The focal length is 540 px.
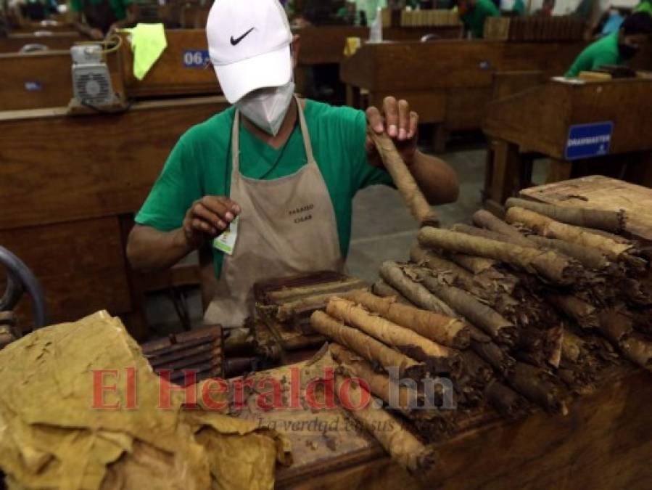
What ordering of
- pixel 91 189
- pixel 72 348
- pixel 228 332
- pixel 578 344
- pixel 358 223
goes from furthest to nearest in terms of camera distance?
pixel 358 223 > pixel 91 189 > pixel 228 332 > pixel 578 344 > pixel 72 348

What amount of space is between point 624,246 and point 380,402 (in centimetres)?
58

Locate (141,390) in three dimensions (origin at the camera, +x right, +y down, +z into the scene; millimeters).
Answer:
(-272, 214, 792)

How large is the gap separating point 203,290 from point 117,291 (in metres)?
1.21

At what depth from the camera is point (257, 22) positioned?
5.71 ft

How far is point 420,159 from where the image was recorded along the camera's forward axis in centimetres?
191

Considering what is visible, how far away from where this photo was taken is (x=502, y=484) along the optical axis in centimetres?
115

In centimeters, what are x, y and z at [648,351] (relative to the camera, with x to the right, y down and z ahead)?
(66, 22, 110)

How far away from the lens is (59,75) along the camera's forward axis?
363 centimetres

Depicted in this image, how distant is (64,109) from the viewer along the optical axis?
2871 millimetres

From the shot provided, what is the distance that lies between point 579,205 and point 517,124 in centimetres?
312

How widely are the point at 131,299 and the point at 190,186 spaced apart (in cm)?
156

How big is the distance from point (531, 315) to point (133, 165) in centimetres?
255

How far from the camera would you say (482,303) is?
99cm

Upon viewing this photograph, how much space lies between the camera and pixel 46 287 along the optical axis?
309 centimetres

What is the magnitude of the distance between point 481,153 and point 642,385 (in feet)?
19.7

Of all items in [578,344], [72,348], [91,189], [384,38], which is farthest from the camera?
[384,38]

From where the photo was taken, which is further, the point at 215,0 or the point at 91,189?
the point at 91,189

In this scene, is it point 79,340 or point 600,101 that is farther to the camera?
point 600,101

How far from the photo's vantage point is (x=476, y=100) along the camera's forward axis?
21.8 feet

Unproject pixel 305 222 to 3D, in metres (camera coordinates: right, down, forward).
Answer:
(-0.08, -0.09, 2.05)

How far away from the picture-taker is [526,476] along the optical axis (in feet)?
3.88
